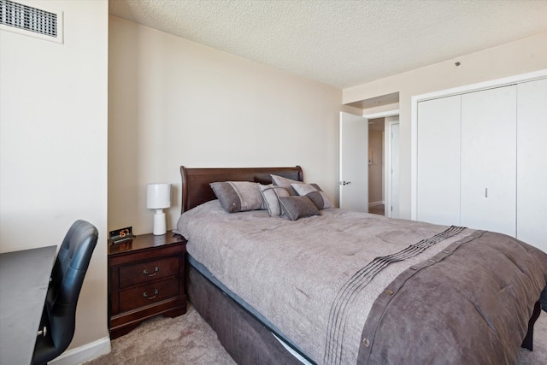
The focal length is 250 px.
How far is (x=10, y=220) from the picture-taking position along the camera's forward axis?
1.48 meters

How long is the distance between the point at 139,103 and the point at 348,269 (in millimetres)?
2335

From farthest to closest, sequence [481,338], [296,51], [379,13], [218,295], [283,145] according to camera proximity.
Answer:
[283,145] → [296,51] → [379,13] → [218,295] → [481,338]

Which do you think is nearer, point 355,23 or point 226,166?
point 355,23

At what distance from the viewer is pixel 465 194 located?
10.9 ft

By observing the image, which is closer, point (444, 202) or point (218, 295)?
point (218, 295)

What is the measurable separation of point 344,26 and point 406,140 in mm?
2080

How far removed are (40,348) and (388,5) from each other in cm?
307

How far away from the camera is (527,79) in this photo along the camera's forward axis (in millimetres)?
2801

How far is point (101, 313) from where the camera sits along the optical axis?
5.82 feet

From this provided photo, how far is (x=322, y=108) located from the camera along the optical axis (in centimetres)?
415

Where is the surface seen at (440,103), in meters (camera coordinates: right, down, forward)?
(2.26, -1.06, 3.45)

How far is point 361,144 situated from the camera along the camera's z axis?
4.47 meters

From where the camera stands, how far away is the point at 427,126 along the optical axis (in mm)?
3586

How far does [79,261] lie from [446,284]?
145cm

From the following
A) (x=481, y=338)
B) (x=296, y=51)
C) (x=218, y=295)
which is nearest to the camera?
(x=481, y=338)

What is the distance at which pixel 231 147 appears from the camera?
3.04m

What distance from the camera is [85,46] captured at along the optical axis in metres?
1.69

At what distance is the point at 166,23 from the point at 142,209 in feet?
5.83

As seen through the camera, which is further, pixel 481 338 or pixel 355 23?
pixel 355 23

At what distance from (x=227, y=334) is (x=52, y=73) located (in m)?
2.00

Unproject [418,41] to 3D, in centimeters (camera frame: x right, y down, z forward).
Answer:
(158, -154, 278)

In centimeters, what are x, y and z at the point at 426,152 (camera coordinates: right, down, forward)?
(217, -43, 363)
